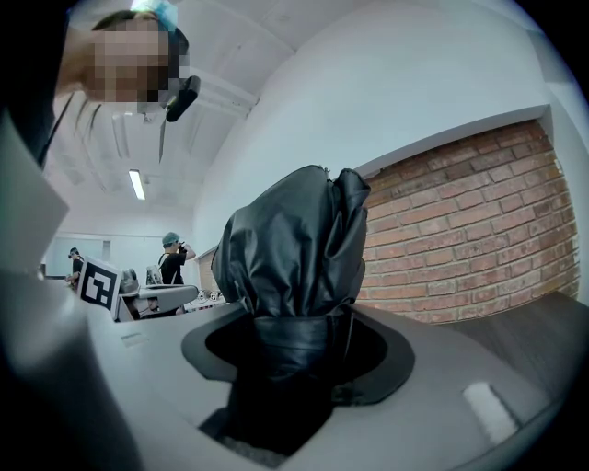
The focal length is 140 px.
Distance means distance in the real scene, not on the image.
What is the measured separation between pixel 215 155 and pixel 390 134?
266.2cm

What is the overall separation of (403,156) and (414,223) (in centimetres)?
25.4

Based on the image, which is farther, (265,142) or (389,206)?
(265,142)

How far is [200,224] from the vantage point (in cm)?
261.3

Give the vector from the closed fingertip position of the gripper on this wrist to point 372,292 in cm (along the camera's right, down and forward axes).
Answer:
(34.1, 21.5, 43.0)

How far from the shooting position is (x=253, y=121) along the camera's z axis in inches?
44.08

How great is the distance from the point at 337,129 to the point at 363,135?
0.459 ft

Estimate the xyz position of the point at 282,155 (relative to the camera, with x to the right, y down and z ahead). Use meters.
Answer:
(-0.080, -0.461, 0.772)

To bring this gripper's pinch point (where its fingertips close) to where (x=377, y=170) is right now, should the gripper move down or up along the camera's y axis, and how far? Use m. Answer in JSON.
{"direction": "up", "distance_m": 0.320}

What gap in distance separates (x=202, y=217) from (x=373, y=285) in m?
2.913

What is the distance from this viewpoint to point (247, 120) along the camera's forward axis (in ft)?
4.057

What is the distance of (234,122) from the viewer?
157.3cm

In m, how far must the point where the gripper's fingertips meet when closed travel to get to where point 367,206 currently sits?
0.591

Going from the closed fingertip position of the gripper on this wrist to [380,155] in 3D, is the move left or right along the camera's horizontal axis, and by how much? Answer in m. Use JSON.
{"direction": "right", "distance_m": 0.304}

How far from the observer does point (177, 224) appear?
3268 millimetres

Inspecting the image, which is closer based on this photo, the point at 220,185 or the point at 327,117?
the point at 327,117

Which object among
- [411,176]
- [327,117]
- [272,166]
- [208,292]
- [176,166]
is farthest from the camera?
[176,166]

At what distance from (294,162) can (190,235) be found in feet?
13.707

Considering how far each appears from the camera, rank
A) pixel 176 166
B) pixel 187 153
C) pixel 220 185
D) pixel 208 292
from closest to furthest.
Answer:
pixel 208 292 < pixel 220 185 < pixel 187 153 < pixel 176 166

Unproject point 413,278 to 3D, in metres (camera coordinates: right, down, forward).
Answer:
(0.453, 0.178, 0.426)

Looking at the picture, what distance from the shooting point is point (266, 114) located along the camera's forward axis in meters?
0.957

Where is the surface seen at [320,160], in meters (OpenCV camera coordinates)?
(0.112, -0.328, 0.585)

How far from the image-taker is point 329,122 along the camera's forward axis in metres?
0.548

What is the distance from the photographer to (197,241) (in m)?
2.880

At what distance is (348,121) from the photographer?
481mm

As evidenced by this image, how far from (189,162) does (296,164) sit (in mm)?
2608

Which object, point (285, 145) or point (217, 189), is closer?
point (285, 145)
